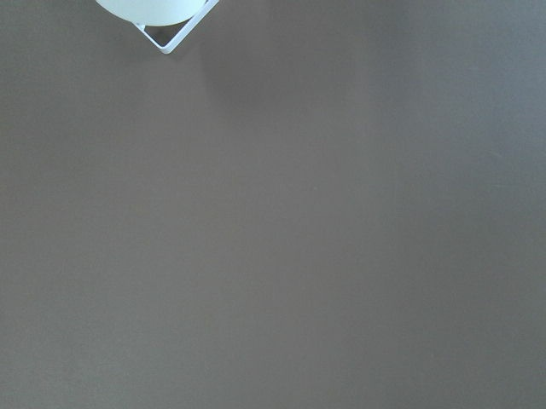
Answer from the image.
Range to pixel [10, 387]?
34.4 cm

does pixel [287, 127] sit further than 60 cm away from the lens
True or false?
False

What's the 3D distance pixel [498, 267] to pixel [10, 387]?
44.6 cm

